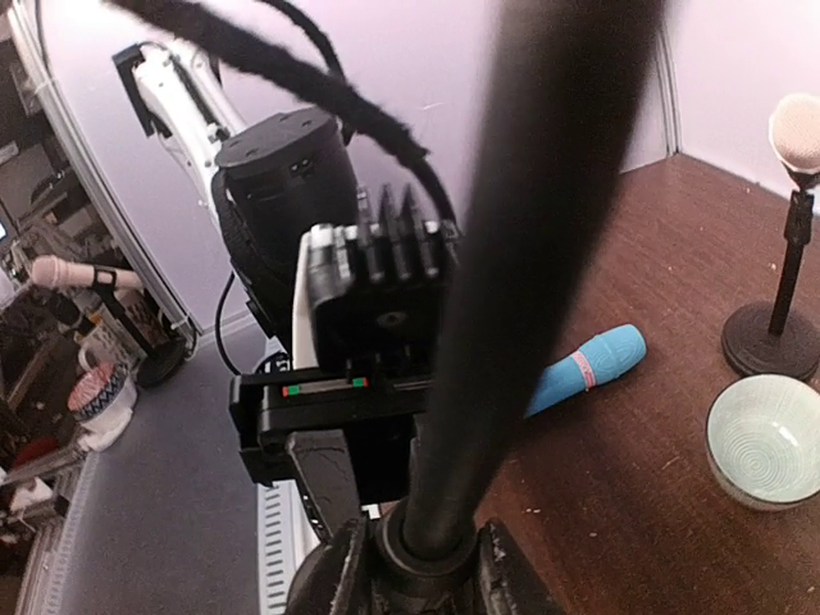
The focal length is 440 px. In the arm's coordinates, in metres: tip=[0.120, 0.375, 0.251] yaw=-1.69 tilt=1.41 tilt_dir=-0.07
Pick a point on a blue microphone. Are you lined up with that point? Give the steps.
Blue microphone: at (613, 351)
Spot straight below the gripper: below the image
Offset right in the image ≈ 0.126 m
Offset up in the image ≈ 0.235 m
Image right, in the arm's axes = (cos(yaw), sin(yaw)) = (cos(-1.69), sin(-1.69)) = (-0.119, -0.993)
Image up, in the arm's axes = (-sin(yaw), cos(yaw)) = (0.993, -0.119)
Move = offset right × image right + offset up × image up = 0.126 × (-0.119, -0.993) + 0.235 × (0.993, -0.119) = (0.218, -0.153) m
New position = tip + move = (0.120, 0.375) + (0.218, -0.153) = (0.338, 0.222) m
Distance to move = √(0.218² + (-0.153)²) = 0.266 m
Lined up (within 0.02 m)? 0.266 ≥ 0.02, so no
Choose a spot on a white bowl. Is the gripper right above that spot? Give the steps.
White bowl: at (764, 419)
Spot straight below the gripper: below the image
Offset right in the image ≈ 0.224 m
Offset up in the image ≈ 0.120 m
Image right, in the arm's axes = (cos(yaw), sin(yaw)) = (cos(-1.69), sin(-1.69)) = (-0.119, -0.993)
Image up, in the arm's axes = (-sin(yaw), cos(yaw)) = (0.993, -0.119)
Move = offset right × image right + offset up × image up = 0.224 × (-0.119, -0.993) + 0.120 × (0.993, -0.119) = (0.093, -0.237) m
New position = tip + move = (0.120, 0.375) + (0.093, -0.237) = (0.213, 0.138) m
Distance to move = √(0.093² + (-0.237)²) = 0.255 m
Lined up (within 0.02 m)? 0.255 ≥ 0.02, so no
